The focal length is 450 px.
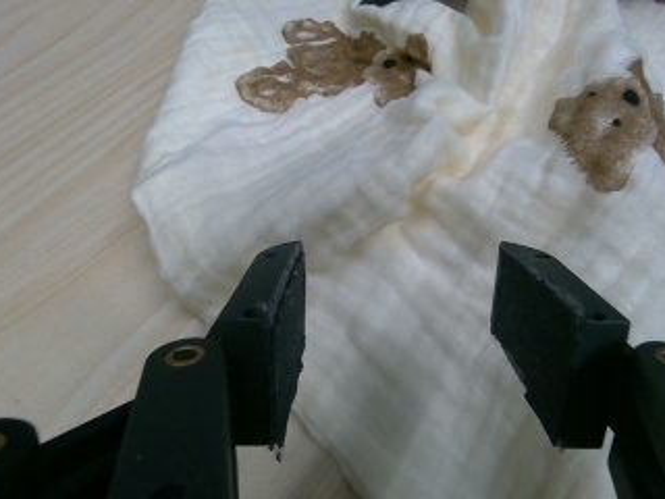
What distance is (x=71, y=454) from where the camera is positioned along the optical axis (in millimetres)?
62

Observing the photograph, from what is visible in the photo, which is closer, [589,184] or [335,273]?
[589,184]

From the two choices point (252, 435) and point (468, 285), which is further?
point (468, 285)

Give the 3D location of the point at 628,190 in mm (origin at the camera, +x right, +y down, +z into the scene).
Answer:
(80, -16, 116)

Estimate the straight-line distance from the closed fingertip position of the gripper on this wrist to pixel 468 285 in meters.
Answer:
0.042

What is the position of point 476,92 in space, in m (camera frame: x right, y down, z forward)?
(0.050, -0.054, 0.152)

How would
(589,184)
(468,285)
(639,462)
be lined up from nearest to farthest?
(639,462) < (589,184) < (468,285)

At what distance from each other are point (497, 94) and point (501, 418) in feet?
0.340

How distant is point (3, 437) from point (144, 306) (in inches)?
3.49

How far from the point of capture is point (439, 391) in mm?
130

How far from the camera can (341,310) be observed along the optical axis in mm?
142

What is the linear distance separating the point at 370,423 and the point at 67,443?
0.082 meters

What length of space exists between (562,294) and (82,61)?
0.205m

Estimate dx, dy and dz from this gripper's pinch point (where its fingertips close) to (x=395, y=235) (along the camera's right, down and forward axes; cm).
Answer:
(0.5, -1.2, 4.1)

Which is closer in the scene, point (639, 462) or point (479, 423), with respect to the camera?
point (639, 462)

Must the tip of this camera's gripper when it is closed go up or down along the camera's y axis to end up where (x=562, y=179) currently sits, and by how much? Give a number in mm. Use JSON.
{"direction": "up", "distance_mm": 27}

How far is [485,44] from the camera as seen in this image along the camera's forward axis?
153 millimetres

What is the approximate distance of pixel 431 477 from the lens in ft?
0.393

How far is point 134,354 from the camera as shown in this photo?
13.6 cm

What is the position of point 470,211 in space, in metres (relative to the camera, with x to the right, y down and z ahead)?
(0.043, -0.012, 0.137)

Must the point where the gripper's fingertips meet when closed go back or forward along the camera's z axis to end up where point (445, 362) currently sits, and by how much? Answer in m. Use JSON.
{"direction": "forward", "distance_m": 0.021}

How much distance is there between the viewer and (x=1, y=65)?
0.629 feet

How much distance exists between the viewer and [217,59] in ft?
0.612

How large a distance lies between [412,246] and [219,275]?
0.208 feet

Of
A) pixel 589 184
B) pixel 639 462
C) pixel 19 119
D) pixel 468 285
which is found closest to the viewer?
pixel 639 462

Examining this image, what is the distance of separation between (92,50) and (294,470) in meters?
0.185

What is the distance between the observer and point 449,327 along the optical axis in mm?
139
